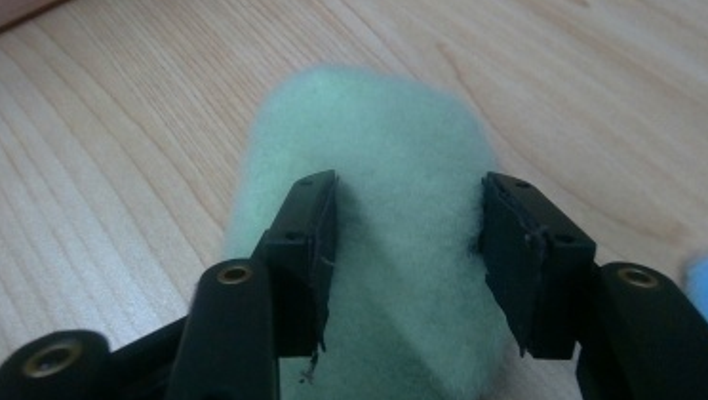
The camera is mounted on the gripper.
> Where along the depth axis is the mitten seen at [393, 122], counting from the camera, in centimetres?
Roughly 9.1 centimetres.
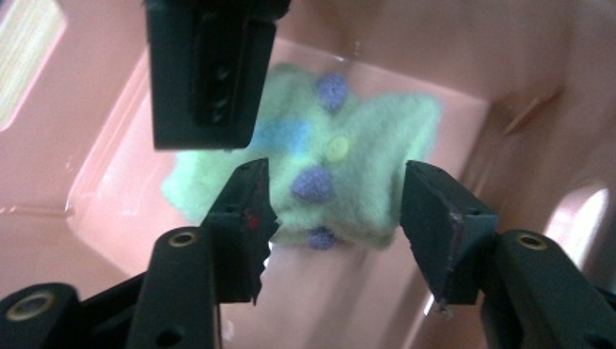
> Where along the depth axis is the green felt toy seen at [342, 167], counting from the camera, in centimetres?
Roughly 12.3 centimetres.
